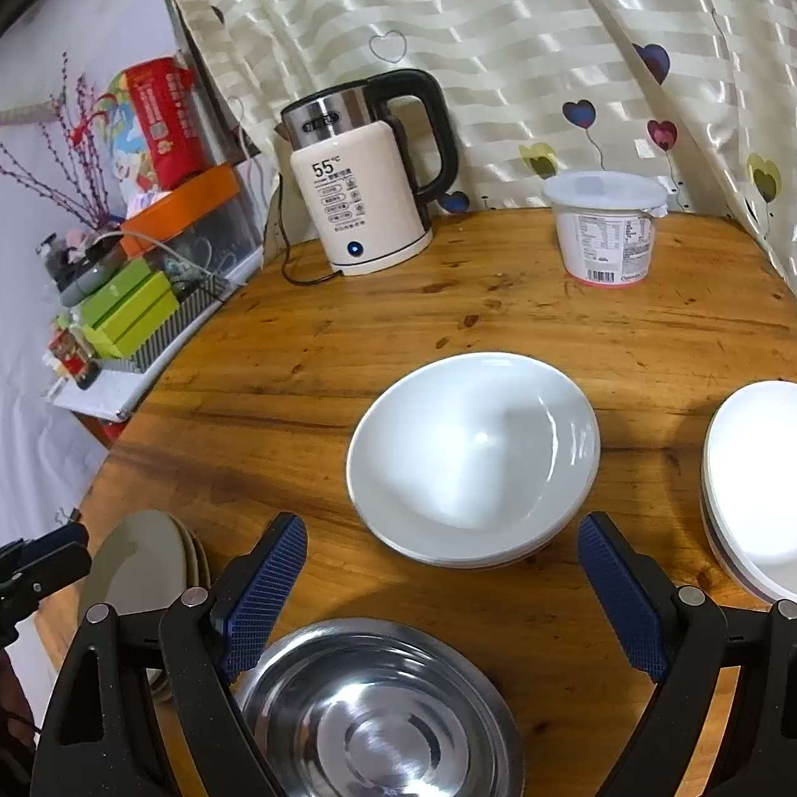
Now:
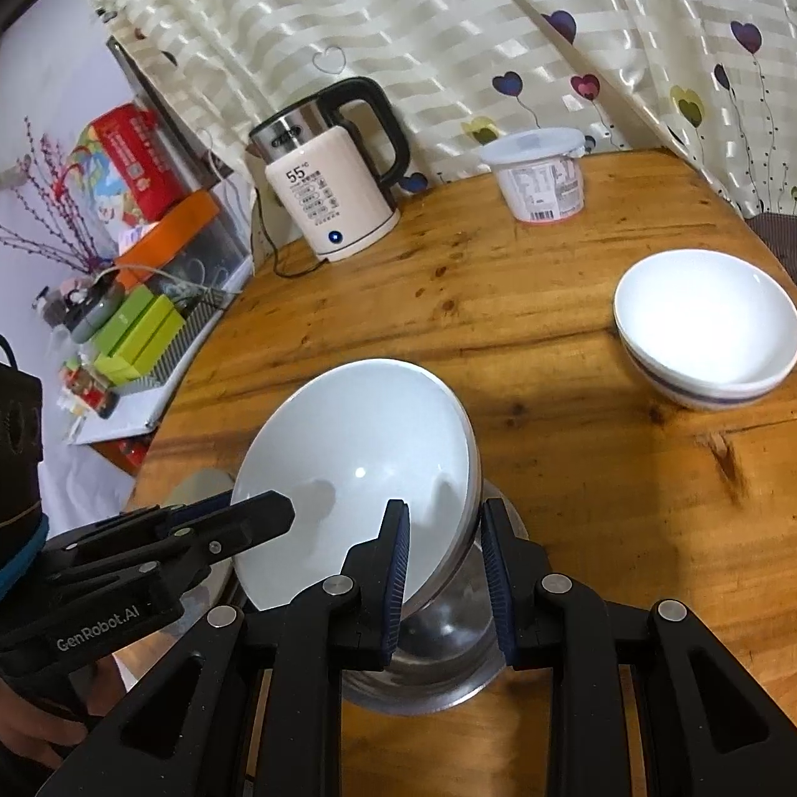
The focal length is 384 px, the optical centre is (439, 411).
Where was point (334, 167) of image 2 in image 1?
[368, 168]
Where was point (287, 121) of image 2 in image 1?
[325, 105]
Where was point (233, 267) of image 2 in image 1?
[243, 254]
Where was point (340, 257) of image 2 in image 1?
[357, 273]
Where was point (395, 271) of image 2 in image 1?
[416, 306]
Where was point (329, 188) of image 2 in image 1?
[359, 191]
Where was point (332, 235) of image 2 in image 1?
[352, 246]
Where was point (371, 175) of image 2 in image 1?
[409, 184]
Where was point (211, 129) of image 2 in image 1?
[245, 100]
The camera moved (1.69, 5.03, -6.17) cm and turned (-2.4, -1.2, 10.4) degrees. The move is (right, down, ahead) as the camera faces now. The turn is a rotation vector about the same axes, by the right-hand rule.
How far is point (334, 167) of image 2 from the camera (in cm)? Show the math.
Match in image 1: (368, 168)
Lens distortion: too large to triangulate
Estimated depth: about 41.3 cm
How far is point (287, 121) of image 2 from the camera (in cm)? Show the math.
Match in image 1: (325, 105)
Lens distortion: too large to triangulate
Estimated depth: about 35.9 cm
